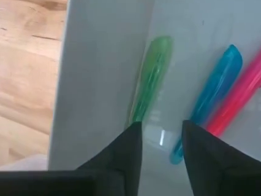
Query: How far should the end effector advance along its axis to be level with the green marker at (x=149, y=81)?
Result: approximately 5.2 centimetres
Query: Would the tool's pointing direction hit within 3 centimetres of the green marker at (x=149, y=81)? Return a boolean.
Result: true
